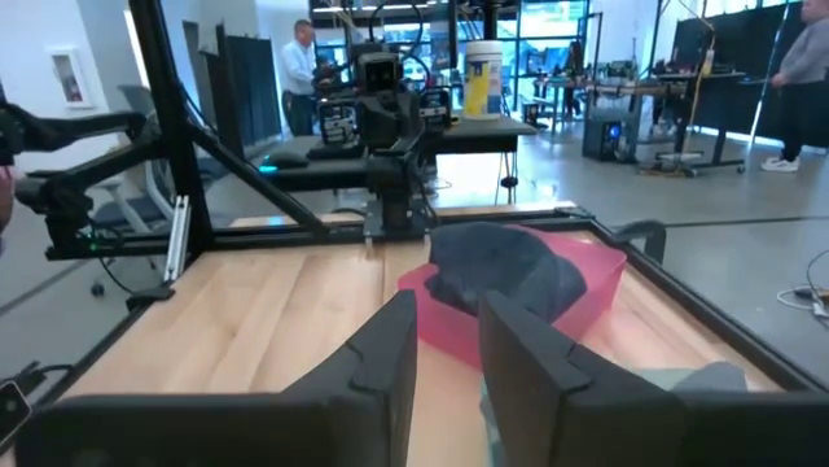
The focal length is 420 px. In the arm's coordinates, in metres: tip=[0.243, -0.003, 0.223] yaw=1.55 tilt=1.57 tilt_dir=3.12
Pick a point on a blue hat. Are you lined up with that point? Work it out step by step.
Blue hat: pixel (505, 266)
Where the gripper would land if it went straight down: below the image
Gap right in the image ≈ 0.094 m
Gap up in the image ≈ 0.361 m
Image right, in the arm's axes = (cos(yaw), sin(yaw)) = (cos(1.55), sin(1.55)) = (0.021, 1.000)
Image up, in the arm's axes = (-sin(yaw), cos(yaw)) = (-1.000, 0.021)
Move = gap right × image right + gap up × image up = 0.094 × (0.021, 1.000) + 0.361 × (-1.000, 0.021) = (-0.359, 0.102) m
Goal = tip + move = (0.243, -0.003) + (-0.359, 0.102) = (-0.116, 0.099) m
Length of the move = √((-0.359)² + 0.102²) = 0.373 m
Lined up (within 0.02 m)? 0.373 ≥ 0.02, so no
